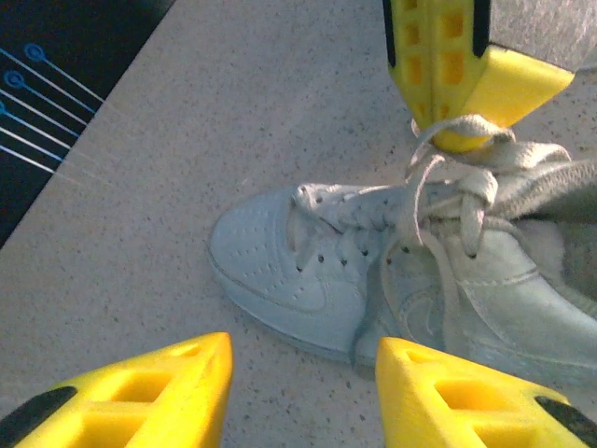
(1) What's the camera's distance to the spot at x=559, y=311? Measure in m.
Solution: Maybe 0.108 m.
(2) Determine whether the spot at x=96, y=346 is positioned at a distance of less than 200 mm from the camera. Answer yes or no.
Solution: no
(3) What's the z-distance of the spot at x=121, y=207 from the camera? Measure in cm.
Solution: About 37.0 cm from the camera.
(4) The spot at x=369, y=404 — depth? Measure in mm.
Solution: It's 207 mm away.
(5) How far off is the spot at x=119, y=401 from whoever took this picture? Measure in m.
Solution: Roughly 0.061 m.
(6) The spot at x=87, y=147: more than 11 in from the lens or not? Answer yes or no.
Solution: yes
